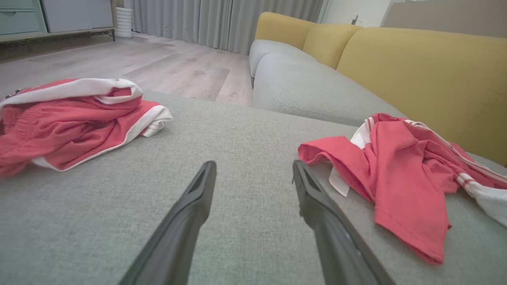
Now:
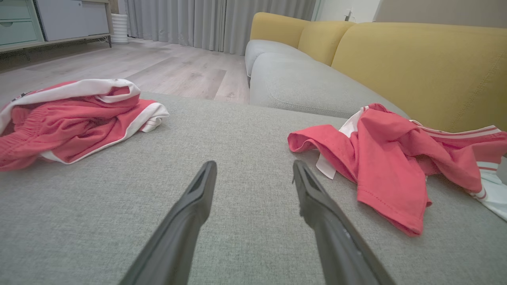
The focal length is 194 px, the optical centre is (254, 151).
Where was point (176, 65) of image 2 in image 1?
[180, 62]
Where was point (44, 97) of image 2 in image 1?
[38, 97]
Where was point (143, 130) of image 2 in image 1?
[144, 134]
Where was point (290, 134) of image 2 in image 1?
[301, 145]
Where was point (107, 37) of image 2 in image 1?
[111, 31]
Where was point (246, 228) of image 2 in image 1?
[255, 254]
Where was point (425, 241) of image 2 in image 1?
[445, 270]
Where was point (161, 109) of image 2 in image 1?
[164, 112]
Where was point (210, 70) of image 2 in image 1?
[214, 68]
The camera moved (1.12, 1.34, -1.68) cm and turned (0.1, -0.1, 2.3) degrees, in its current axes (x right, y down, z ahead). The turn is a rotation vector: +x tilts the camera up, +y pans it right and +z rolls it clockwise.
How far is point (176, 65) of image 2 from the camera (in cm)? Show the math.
Match in image 1: (180, 62)
Lens distortion: small
Corrected for the turn = (180, 62) rotated by (-0.1, 0.1, -2.3) degrees = (177, 65)
Disparity in x = 177 - 176 = 1 px, too small to triangulate
Estimated depth ≈ 206.5 cm
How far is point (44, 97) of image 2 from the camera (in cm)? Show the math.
Match in image 1: (38, 97)
Lens distortion: too large to triangulate
Estimated depth ≈ 19.9 cm
